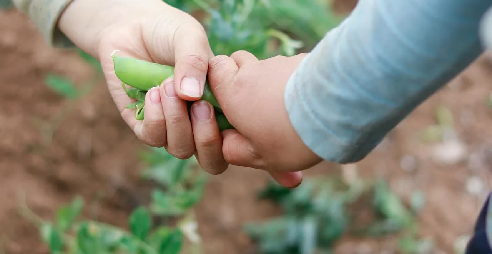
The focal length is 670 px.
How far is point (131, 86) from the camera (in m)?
0.35
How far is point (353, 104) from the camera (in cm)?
28.8
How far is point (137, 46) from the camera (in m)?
0.38
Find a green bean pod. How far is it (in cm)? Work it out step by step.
Pixel: (154, 79)
Edge pixels: (114, 67), (233, 127)
Apparent size = sqrt((233 - 114)**2 + (127 - 67)**2) = 133 px
True size ~ 6.9 cm
Distance from the camera = focal length * true size / apparent size = 670 * 6.9 / 133 = 34.8 cm
